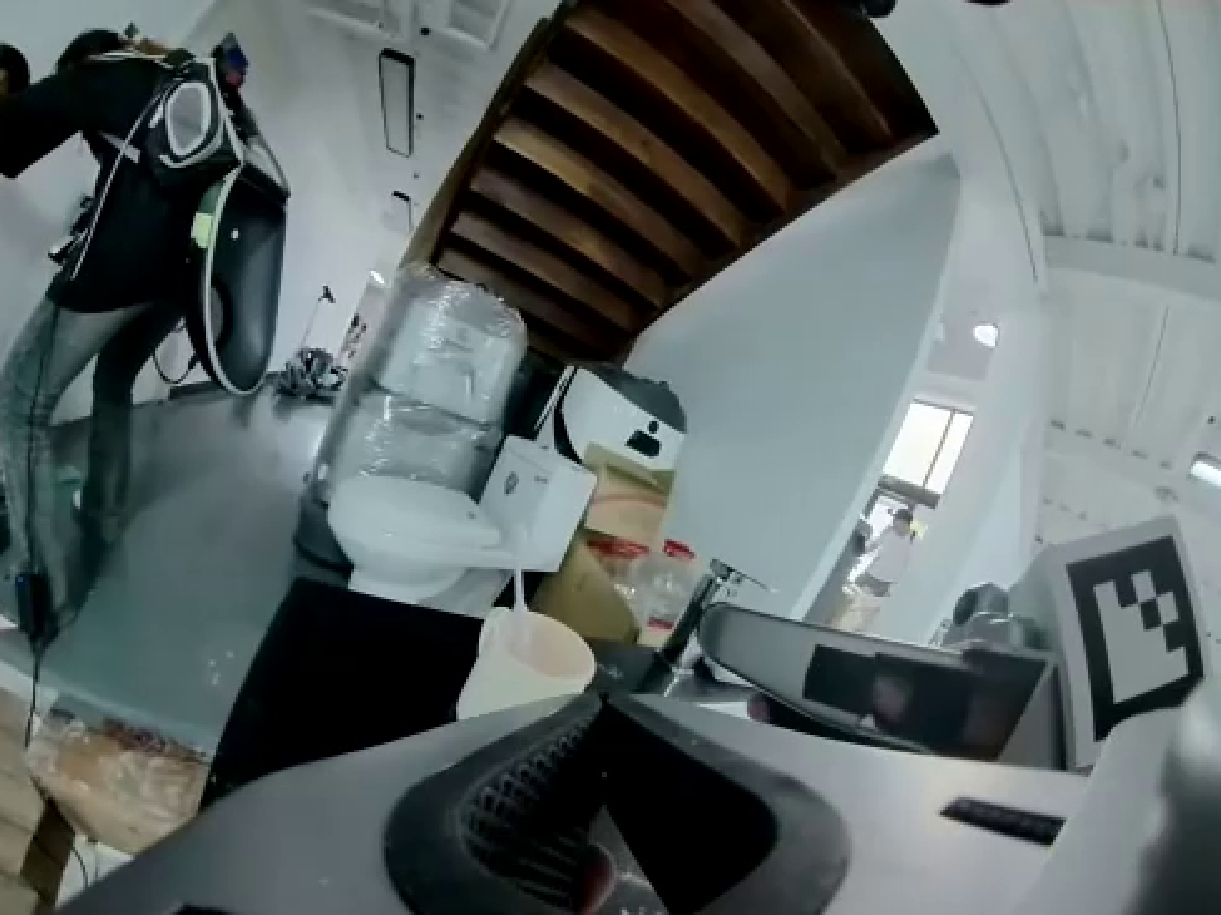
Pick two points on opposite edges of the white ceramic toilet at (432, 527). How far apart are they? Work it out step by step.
True span ≈ 70.4 cm
Edges: (344, 550), (592, 488)
Span in pixels = √((592 - 344)² + (550 - 488)²) = 256 px
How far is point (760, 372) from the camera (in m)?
1.46
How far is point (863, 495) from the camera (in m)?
1.08
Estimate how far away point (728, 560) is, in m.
1.38
